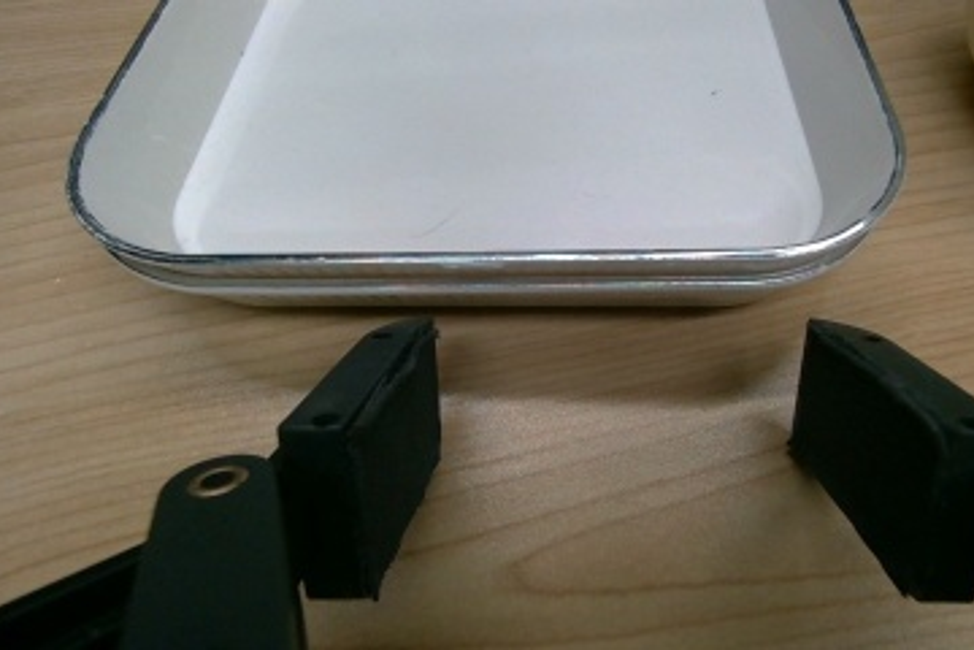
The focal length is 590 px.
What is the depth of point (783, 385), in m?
0.111
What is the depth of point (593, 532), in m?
0.097
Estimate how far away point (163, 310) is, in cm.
11.9
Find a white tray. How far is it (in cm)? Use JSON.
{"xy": [561, 153], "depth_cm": 13.6}
